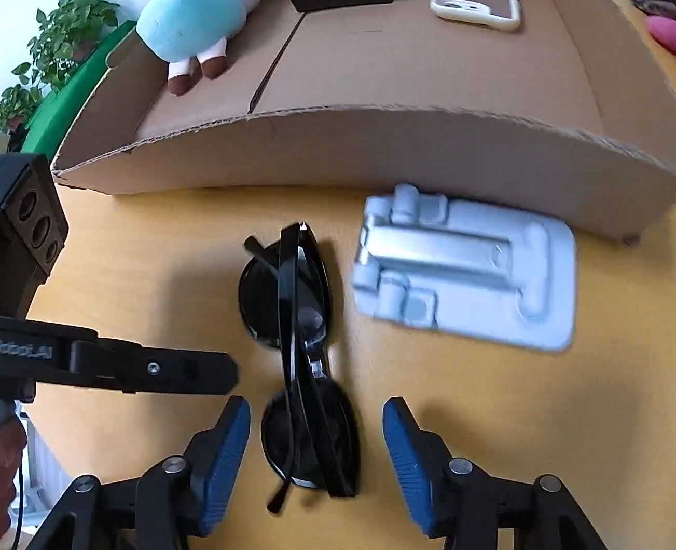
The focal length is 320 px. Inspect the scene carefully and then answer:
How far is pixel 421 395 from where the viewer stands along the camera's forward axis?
12.4 centimetres

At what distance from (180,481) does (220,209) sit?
166mm

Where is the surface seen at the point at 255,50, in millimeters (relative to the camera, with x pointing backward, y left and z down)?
(-243, 73, -220)

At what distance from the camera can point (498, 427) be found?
0.107 metres

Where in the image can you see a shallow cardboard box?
(372, 148)

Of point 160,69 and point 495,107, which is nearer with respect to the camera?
point 495,107

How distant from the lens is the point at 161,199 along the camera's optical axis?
228 millimetres

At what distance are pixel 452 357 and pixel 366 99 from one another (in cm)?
15.3

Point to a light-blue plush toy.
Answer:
[196, 18]

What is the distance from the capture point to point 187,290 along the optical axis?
18.5 cm

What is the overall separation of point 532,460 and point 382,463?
67 mm

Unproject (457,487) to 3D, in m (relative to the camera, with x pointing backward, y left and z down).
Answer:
(-0.063, -0.032, 0.052)

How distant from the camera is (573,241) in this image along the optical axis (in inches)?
4.48

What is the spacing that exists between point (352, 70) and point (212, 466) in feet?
0.764

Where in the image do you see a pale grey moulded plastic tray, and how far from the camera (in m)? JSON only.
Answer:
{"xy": [465, 273], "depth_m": 0.123}

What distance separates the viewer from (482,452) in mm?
106

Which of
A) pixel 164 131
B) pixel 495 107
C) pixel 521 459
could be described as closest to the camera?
pixel 521 459

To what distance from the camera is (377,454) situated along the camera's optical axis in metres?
0.122

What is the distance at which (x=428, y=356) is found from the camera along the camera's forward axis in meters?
0.128
